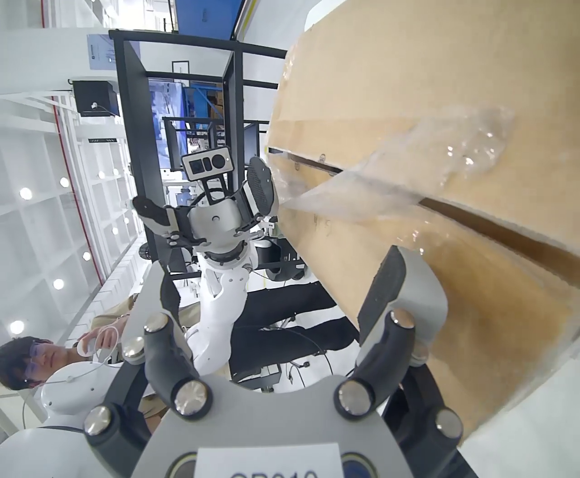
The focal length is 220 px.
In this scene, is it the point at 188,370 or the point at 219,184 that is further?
the point at 219,184

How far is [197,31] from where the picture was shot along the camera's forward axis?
2718 mm

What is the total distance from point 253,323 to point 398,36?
940 mm

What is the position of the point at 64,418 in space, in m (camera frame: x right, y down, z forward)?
(-0.387, 0.307, 0.355)

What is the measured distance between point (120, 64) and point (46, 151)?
5.003m

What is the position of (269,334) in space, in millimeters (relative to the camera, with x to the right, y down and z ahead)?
(-57, 371, 893)

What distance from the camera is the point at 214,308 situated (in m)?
0.413

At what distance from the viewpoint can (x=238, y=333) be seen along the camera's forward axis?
851 millimetres

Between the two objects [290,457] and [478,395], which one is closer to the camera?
[290,457]

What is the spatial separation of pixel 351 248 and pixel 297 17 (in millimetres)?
2057

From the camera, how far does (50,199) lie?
147.46 inches

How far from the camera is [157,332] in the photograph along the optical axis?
74 mm

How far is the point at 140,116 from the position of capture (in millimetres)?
684

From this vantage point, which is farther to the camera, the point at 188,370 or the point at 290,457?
the point at 188,370

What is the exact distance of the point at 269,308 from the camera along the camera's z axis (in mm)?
957

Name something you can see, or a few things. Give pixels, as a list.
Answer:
- loose tape (408, 175)

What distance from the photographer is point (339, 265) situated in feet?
0.611

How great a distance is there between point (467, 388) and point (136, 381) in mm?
128
